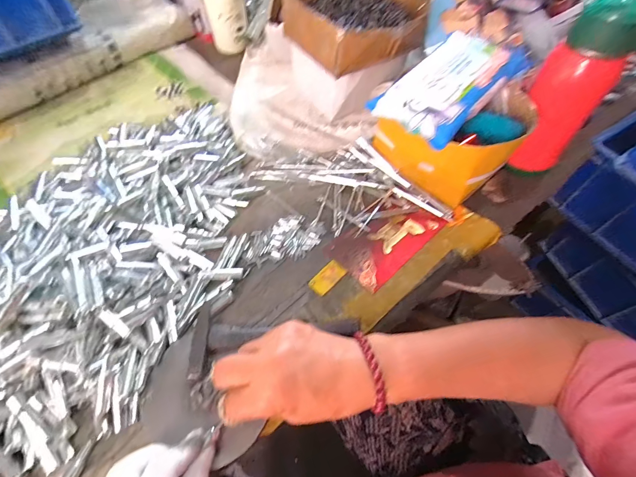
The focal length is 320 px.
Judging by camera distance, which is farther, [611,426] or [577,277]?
[577,277]

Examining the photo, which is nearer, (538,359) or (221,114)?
(538,359)

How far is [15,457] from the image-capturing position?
283mm

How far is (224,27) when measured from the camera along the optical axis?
587mm

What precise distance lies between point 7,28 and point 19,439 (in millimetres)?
535

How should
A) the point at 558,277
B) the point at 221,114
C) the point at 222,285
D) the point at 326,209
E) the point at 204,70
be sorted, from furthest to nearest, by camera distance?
the point at 558,277 → the point at 204,70 → the point at 221,114 → the point at 326,209 → the point at 222,285

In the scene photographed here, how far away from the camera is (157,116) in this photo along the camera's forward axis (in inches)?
21.38

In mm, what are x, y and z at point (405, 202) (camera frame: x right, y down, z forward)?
(120, -48, 441)

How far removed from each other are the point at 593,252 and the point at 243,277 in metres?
0.638

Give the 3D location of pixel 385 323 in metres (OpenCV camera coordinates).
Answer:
(0.077, 0.097, 0.362)

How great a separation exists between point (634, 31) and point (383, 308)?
379 mm

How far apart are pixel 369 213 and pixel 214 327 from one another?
23.8 cm

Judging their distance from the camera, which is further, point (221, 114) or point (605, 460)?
point (221, 114)

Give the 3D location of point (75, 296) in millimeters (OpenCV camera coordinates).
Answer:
(-234, 57, 304)

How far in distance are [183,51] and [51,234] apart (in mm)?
441

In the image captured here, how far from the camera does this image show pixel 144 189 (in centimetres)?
40.8

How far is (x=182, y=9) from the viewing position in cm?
63.3

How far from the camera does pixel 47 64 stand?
1.733 feet

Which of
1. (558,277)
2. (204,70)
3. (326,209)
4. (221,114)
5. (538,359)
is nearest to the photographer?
(538,359)

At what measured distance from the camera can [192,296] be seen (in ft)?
1.182

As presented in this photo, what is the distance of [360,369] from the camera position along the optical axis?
0.259 meters

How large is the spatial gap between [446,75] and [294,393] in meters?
0.378

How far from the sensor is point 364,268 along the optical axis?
1.281ft
